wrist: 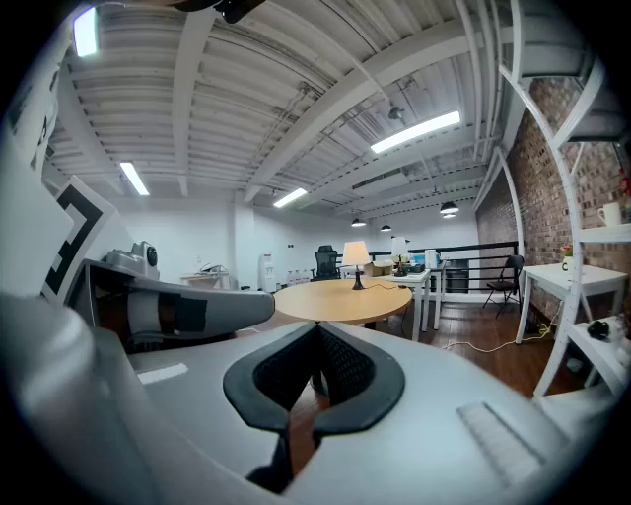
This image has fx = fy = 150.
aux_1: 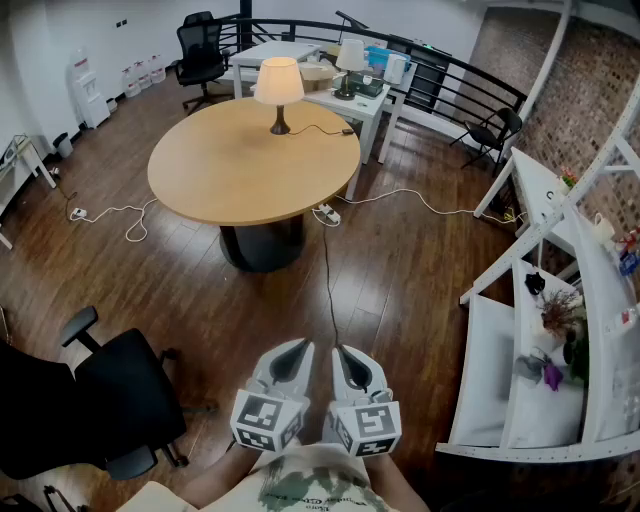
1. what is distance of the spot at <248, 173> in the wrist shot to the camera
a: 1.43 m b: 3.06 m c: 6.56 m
b: 3.06 m
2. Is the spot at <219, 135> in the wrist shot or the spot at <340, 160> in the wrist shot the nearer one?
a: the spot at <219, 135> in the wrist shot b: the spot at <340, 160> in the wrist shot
a: the spot at <219, 135> in the wrist shot
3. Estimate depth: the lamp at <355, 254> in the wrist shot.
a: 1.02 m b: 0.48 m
a: 1.02 m
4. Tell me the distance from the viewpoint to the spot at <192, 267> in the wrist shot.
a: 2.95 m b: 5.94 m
a: 2.95 m
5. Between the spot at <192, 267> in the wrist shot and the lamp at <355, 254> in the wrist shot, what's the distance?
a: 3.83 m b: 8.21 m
a: 3.83 m
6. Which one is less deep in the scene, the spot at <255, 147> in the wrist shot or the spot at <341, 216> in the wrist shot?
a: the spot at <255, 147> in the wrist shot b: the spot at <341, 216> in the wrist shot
a: the spot at <255, 147> in the wrist shot
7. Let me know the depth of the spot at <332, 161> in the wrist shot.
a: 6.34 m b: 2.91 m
b: 2.91 m
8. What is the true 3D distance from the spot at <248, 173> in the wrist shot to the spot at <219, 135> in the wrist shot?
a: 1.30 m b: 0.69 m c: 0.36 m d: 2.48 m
a: 1.30 m
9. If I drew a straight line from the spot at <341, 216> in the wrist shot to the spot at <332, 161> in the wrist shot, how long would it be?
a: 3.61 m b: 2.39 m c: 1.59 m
a: 3.61 m
